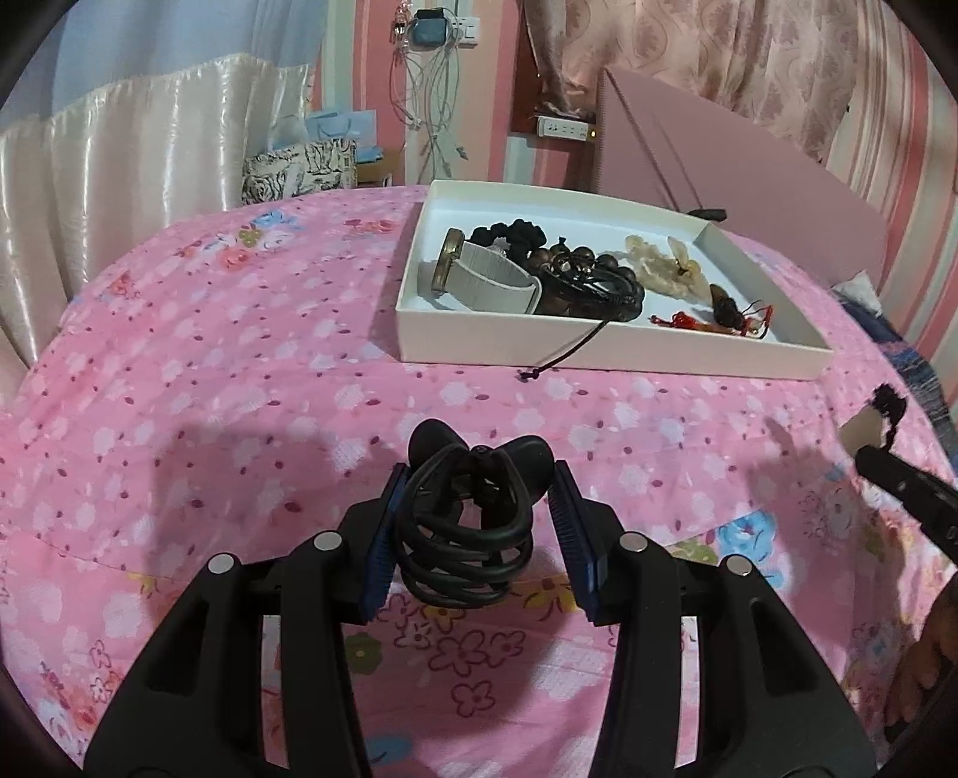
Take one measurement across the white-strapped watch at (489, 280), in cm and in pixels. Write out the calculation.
Real span ≈ 6.4 cm
Opposite edges: (438, 257), (538, 302)
Span in pixels = √((538 - 438)² + (302 - 257)²) = 110 px
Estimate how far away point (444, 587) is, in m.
0.07
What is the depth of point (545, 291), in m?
0.21
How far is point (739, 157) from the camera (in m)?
0.81
